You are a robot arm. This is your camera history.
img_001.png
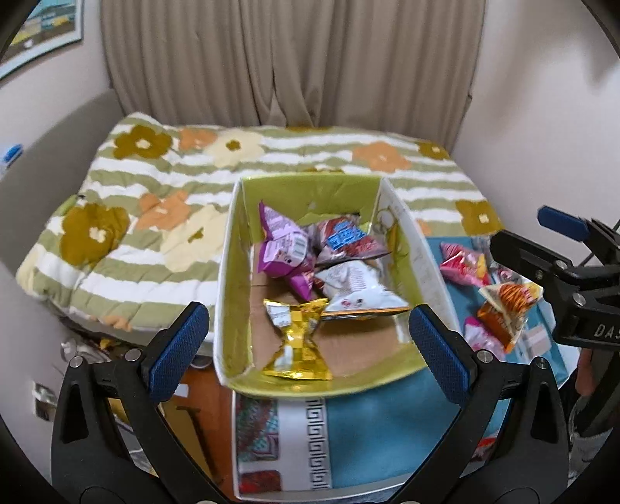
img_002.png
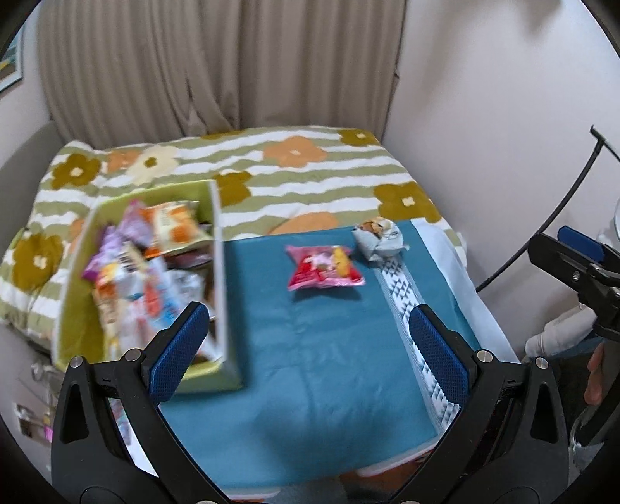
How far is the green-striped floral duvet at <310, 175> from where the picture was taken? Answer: 952 millimeters.
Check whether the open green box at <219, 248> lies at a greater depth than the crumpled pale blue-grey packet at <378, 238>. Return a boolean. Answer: False
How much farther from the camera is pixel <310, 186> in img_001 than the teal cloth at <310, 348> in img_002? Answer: 74 millimeters.
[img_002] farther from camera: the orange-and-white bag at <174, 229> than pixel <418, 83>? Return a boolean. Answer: False
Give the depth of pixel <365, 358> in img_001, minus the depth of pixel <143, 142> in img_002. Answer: -808 millimeters.
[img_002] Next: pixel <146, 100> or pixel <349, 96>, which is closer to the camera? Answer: Pixel <146, 100>.
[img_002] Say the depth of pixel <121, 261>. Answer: 255 millimeters.
